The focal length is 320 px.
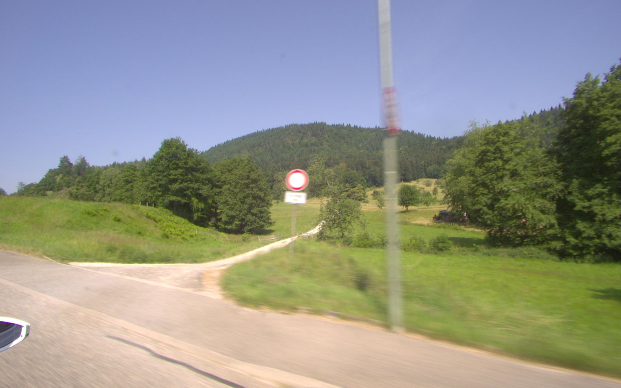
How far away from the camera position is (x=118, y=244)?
35.7 feet

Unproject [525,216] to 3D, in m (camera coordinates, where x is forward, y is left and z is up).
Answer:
(33.16, -22.39, -1.63)

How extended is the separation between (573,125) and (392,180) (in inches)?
1492

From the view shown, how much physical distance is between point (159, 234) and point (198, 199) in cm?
4063

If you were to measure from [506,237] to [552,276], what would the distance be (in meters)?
18.0

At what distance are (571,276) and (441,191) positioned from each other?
5140 centimetres

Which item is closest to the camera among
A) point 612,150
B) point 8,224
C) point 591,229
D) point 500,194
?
point 8,224

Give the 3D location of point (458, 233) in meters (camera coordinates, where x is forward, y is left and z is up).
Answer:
(54.09, -25.08, -5.46)

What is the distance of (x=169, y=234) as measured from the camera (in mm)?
31809

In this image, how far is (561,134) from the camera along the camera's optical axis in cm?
3562

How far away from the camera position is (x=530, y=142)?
112 feet

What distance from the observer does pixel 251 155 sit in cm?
7383

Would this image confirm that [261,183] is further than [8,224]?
Yes

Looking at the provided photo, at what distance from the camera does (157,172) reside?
6677 centimetres

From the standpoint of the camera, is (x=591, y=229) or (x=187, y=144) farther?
(x=187, y=144)

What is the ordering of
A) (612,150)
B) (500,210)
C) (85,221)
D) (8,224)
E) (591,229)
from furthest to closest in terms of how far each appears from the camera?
(500,210), (591,229), (612,150), (85,221), (8,224)

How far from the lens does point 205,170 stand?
7948 cm

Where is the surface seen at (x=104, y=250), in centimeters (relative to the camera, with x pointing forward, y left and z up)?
(1036, 674, -159)

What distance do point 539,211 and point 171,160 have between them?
62852 mm

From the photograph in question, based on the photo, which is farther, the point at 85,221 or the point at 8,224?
the point at 85,221

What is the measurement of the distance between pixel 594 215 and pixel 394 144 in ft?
124

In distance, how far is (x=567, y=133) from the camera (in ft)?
116

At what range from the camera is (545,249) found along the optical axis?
31.9 meters
